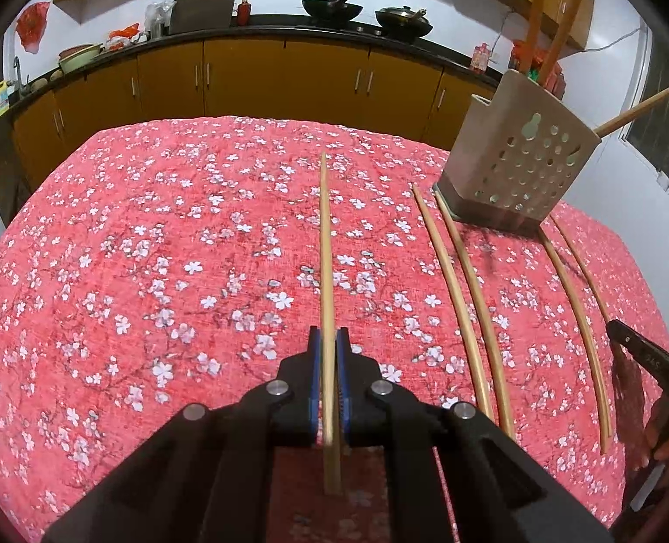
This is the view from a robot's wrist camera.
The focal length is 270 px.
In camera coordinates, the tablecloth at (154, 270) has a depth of 136mm.
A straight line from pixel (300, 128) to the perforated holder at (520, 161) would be 240mm long.
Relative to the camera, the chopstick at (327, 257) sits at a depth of 155mm.
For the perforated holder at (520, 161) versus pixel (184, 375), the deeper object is the perforated holder at (520, 161).
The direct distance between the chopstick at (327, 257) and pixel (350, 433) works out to 105mm.
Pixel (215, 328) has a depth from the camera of 124mm.
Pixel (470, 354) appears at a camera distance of 136mm.
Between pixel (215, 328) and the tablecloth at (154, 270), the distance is 58mm.
